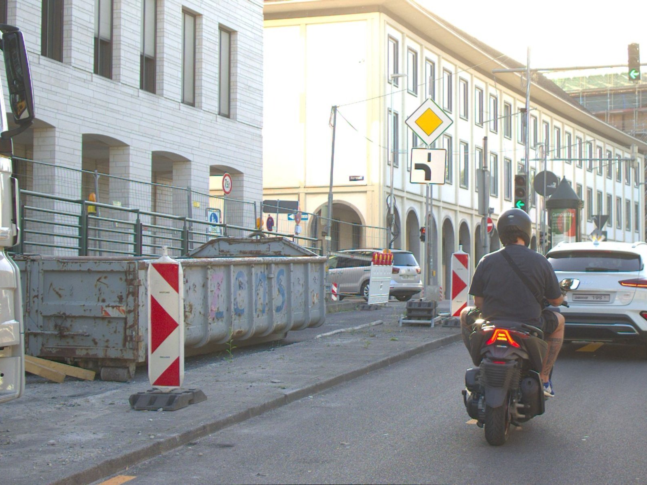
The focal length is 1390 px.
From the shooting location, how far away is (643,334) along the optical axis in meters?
16.4

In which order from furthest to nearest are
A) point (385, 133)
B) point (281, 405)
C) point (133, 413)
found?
point (385, 133) > point (281, 405) > point (133, 413)

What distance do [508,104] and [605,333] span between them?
178 ft

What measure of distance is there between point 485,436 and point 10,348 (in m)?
3.46

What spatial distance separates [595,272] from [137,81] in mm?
19039

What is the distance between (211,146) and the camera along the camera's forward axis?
37677 millimetres

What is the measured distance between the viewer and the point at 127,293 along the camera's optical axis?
14661 mm

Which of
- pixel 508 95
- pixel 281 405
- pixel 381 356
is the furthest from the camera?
pixel 508 95

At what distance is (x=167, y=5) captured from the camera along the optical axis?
117 feet

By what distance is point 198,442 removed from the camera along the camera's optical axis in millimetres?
9831

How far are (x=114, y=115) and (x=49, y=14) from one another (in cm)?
349

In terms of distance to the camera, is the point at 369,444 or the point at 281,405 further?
the point at 281,405

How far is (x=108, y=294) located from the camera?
48.2ft

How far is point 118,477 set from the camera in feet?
27.9

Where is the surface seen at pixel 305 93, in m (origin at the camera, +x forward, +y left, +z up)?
(54.60, 0.70, 5.85)

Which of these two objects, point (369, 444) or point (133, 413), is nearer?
point (369, 444)

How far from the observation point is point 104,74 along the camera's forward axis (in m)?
32.1

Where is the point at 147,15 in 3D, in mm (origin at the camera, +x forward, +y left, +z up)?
(34190, 4343, 5555)

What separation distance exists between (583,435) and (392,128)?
140 feet

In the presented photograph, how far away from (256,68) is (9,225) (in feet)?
104

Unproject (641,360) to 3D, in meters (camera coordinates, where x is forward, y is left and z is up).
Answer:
(17.31, -3.98, -1.47)

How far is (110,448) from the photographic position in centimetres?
916
